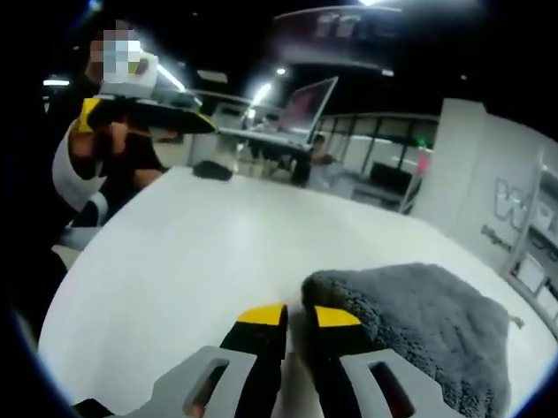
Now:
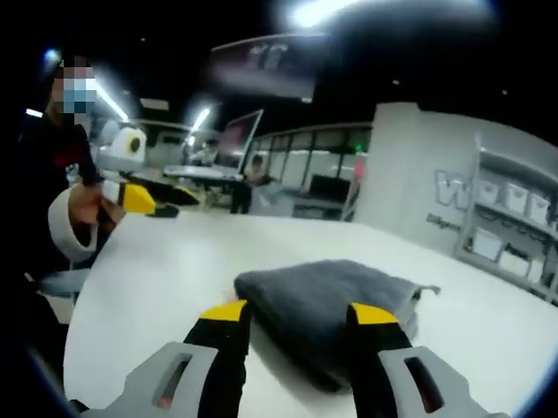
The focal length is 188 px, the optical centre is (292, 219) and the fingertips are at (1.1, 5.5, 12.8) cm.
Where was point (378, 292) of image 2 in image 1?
[484, 319]
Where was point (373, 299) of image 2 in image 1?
[482, 330]
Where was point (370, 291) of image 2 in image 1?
[476, 316]
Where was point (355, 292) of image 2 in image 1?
[463, 315]
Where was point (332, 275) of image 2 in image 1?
[433, 287]
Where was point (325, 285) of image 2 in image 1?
[427, 299]
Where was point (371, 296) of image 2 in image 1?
[479, 324]
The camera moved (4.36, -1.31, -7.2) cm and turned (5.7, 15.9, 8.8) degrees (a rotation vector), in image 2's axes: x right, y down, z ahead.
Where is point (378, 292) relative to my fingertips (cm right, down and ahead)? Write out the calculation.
In image 1: (484, 319)
Lens distortion: too large to triangulate
Estimated depth ≈ 17.9 cm
Right of the camera ≈ 9.4 cm
Down from the camera ≈ 8.0 cm
Offset = (right, down, depth) − fingertips = (9.4, 8.0, 17.9) − (1.1, 5.5, 12.8) = (8.3, 2.5, 5.1) cm
Would closing now pinch that exact spot? no
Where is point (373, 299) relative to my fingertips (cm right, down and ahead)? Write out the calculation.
In image 1: (482, 330)
Lens distortion: too large to triangulate
Estimated depth ≈ 16.7 cm
Right of the camera ≈ 8.3 cm
Down from the camera ≈ 8.2 cm
Offset = (right, down, depth) − fingertips = (8.3, 8.2, 16.7) − (1.1, 5.5, 12.8) = (7.2, 2.7, 3.9) cm
Would closing now pinch that exact spot? no
